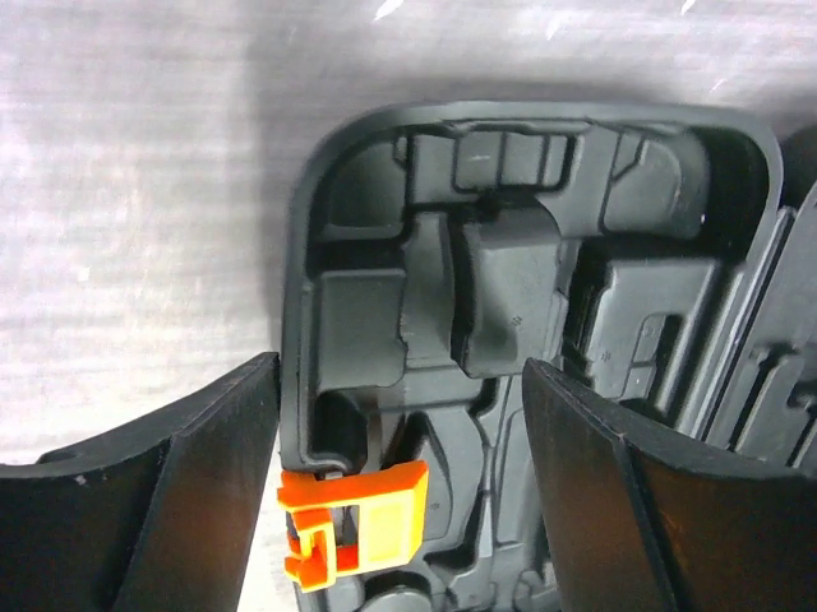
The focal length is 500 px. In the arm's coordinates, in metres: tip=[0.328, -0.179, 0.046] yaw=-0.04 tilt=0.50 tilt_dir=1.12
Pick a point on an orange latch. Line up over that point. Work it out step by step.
Orange latch: pixel (359, 523)
Where the gripper would land: (401, 365)
Gap right in the image ≈ -0.016 m
Gap up in the image ≈ -0.045 m
Image right, in the arm's axes = (cos(yaw), sin(yaw)) = (cos(-0.04), sin(-0.04)) = (0.999, -0.040)
Image up, in the arm's axes = (-sin(yaw), cos(yaw)) = (0.040, 0.999)
Move = gap right × image right + gap up × image up = -0.016 × (0.999, -0.040) + (-0.045) × (0.040, 0.999) = (-0.018, -0.044) m
Goal = tip + move = (0.328, -0.179) + (-0.018, -0.044) = (0.310, -0.223) m
Length of the move = √((-0.018)² + (-0.044)²) = 0.048 m
Lined up before the move (within 0.02 m)? 0.048 ≥ 0.02, so no
